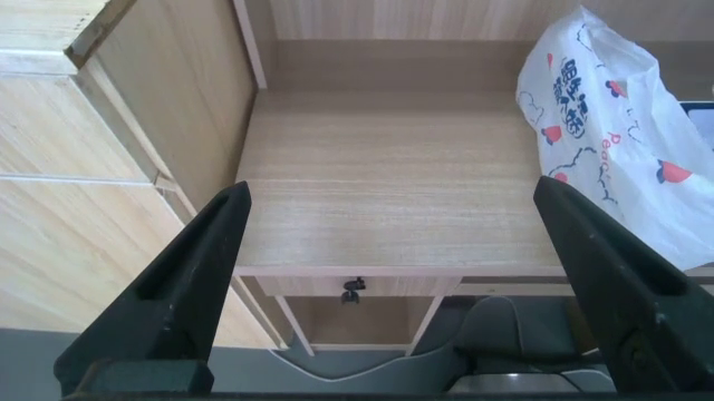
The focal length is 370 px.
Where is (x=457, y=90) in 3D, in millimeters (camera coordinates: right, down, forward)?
(152, -176, 548)

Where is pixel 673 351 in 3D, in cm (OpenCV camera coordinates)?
(6.2, 2.8, 7.1)

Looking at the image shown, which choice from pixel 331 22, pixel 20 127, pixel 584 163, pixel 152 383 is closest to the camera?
pixel 152 383

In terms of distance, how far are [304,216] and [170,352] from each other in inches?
13.51

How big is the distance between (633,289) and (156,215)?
15.40 inches

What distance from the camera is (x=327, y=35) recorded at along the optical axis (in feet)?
1.987

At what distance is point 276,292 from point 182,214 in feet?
0.572

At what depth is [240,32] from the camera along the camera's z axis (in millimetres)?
482

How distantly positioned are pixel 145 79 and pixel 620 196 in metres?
0.419

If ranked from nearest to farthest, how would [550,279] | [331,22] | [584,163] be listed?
[584,163], [550,279], [331,22]

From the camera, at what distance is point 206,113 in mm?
403

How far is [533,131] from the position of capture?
0.500 meters

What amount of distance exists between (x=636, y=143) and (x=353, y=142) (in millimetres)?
302

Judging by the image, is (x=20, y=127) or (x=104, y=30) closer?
(x=104, y=30)

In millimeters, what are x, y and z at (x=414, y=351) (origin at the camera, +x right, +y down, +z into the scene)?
(149, 367, 940)

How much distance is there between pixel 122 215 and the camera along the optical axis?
376 millimetres

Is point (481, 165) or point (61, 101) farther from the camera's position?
point (481, 165)

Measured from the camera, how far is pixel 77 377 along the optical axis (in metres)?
0.066

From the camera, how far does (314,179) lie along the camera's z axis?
448mm

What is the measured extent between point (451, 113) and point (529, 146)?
0.114 metres

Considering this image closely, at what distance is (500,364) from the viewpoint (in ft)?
3.023

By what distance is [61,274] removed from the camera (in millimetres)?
547
